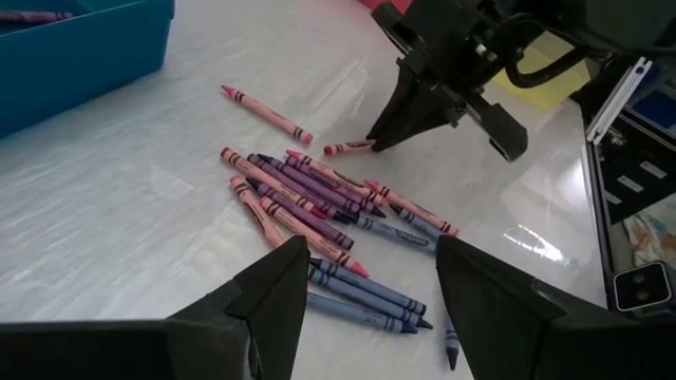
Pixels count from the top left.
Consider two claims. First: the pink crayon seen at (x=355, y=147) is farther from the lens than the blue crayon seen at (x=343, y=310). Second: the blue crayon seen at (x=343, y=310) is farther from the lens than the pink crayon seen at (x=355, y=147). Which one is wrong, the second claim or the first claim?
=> the second claim
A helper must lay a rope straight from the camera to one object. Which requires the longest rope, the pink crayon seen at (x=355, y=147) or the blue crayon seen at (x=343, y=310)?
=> the pink crayon
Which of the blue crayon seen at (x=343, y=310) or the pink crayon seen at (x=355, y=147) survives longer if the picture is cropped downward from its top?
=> the blue crayon
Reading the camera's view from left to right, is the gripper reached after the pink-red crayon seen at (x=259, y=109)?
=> yes
